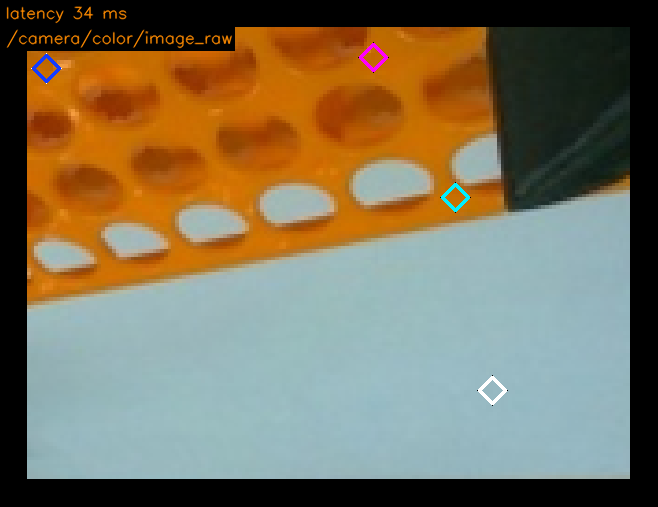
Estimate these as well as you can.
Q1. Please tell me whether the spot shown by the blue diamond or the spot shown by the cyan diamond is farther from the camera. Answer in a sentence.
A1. Between the spot shown by the blue diamond and the spot shown by the cyan diamond, the object deeper in the scene is the spot shown by the cyan diamond.

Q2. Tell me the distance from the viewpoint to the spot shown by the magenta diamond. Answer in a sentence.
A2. The depth of the spot shown by the magenta diamond is 15.1 centimeters.

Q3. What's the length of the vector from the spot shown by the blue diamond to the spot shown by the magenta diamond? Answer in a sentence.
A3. Going straight from the spot shown by the blue diamond to the spot shown by the magenta diamond covers 6.6 centimeters.

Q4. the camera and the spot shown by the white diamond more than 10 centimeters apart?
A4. yes

